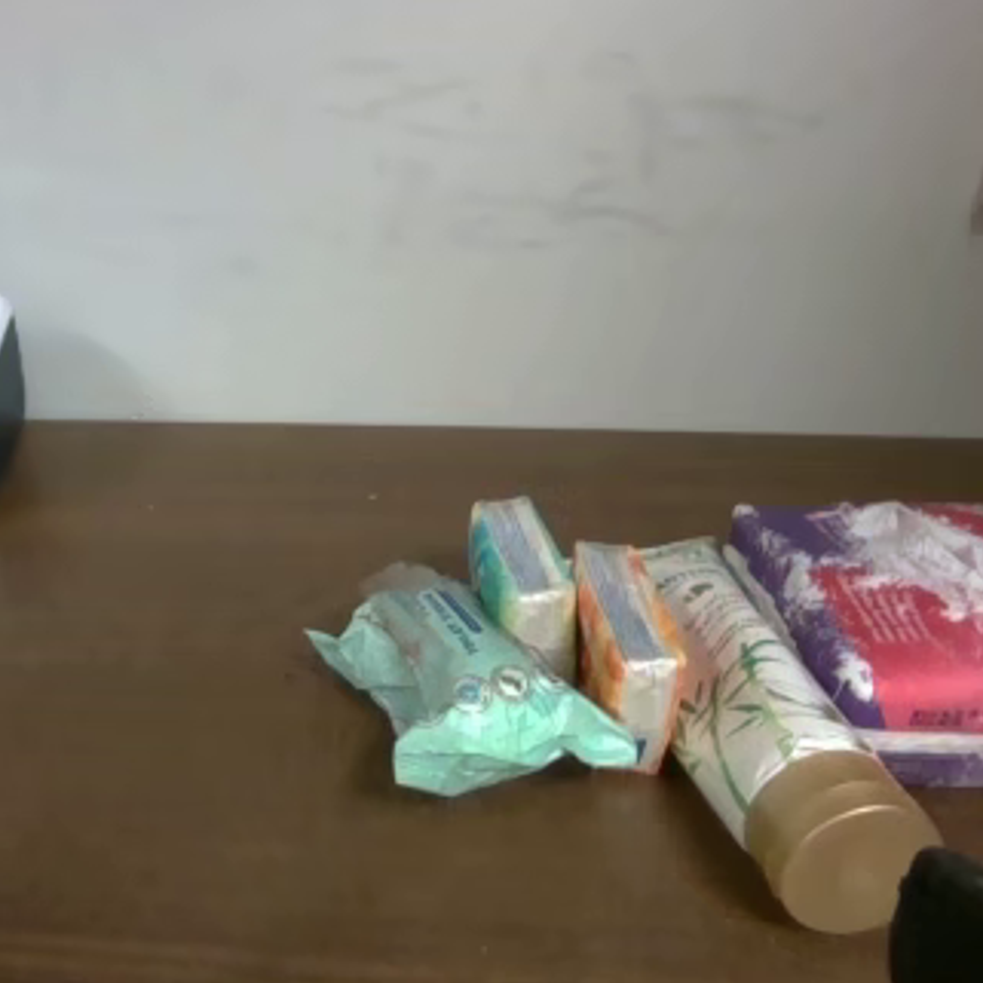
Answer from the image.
Taken left-right from the claw, the green packet at (488, 715) is located 0.035 m right.
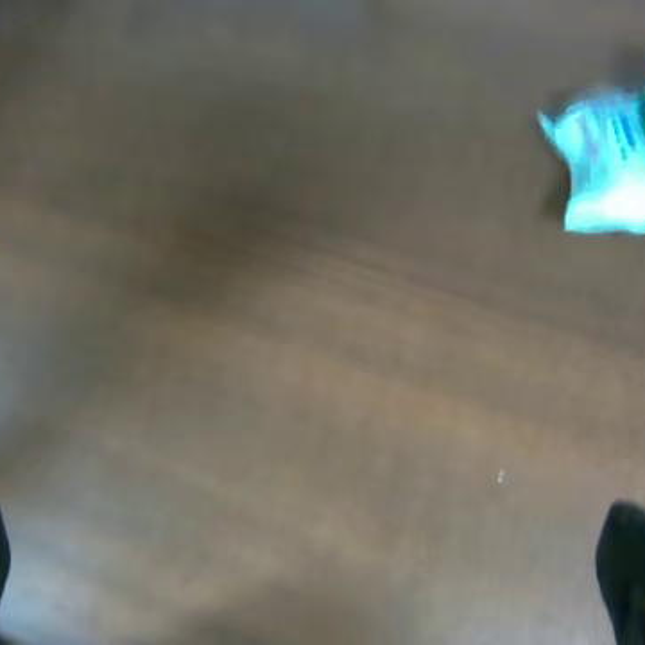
Taken left-right from the claw, the packet at (624, 197) is located 0.214 m right.
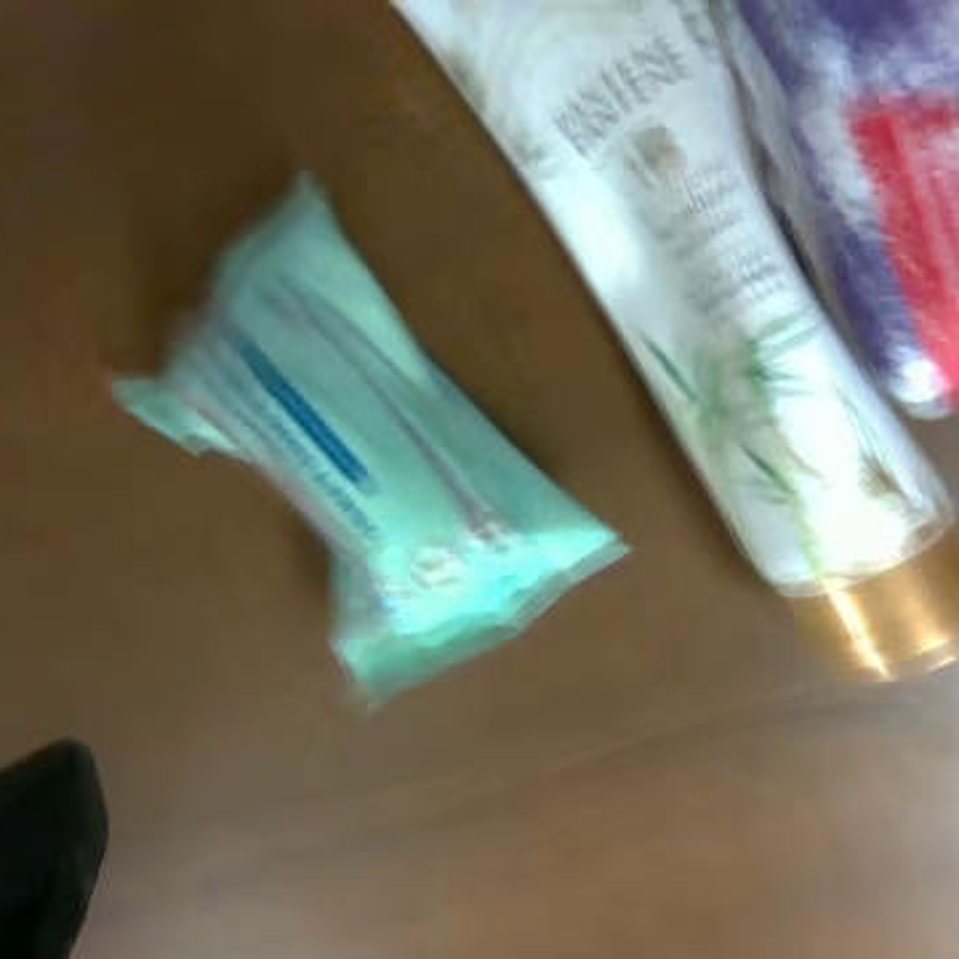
Taken left-right from the claw, the green packet at (305, 390) is located 0.054 m left.
